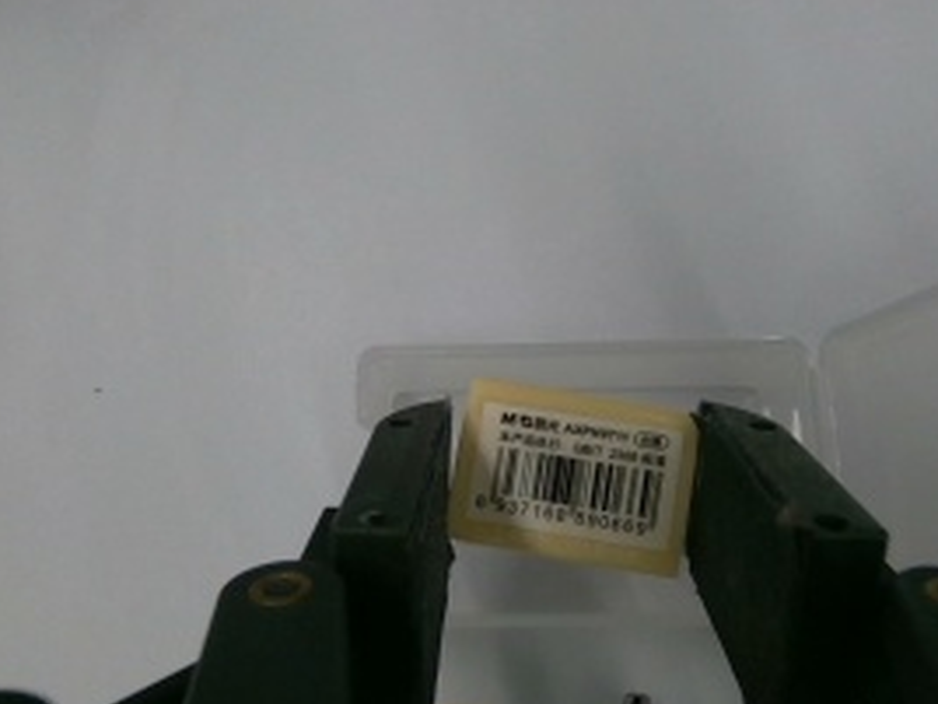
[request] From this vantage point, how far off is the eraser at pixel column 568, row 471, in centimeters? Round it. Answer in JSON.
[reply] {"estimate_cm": 9}
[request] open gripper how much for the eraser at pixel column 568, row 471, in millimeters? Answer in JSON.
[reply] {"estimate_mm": 27}
